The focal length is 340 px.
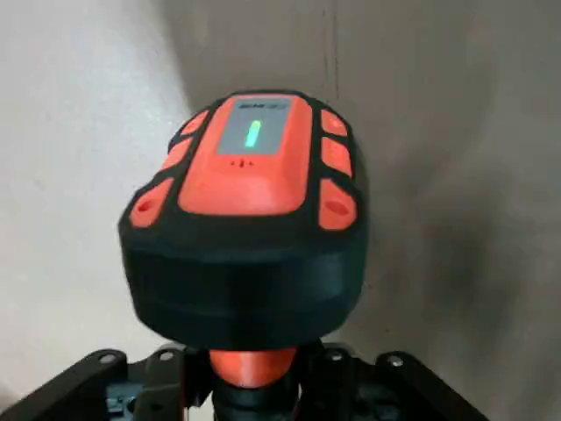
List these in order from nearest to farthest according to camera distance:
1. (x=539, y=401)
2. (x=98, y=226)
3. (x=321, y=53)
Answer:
(x=321, y=53) < (x=98, y=226) < (x=539, y=401)

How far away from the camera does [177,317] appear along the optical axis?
7.5cm

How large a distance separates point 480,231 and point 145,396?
0.676 ft

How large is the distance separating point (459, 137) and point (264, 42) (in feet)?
0.355

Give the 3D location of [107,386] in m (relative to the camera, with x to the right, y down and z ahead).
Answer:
(-0.051, 0.050, 0.099)

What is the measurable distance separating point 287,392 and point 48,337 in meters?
0.253

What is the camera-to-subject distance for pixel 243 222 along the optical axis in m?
0.075

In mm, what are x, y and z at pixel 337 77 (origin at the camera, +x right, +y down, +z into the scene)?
(25, -63, 155)

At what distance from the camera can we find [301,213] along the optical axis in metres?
0.078

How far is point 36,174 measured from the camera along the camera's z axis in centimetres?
18.3

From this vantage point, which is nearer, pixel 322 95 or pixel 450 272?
pixel 322 95

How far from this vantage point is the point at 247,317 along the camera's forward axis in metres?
0.073

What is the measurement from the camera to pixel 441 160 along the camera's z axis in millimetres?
181

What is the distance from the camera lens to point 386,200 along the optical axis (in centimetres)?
19.7

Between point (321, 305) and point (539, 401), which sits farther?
point (539, 401)

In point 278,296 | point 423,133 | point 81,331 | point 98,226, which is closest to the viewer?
point 278,296

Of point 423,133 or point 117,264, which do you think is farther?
point 117,264

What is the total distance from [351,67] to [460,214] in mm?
113

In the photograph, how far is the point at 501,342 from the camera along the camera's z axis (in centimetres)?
28.6

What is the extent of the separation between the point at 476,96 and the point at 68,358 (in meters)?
0.355

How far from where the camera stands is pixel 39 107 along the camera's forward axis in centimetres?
16.1

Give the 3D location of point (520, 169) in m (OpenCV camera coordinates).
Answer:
(0.131, -0.025, 0.185)

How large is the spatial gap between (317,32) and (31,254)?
0.716 ft
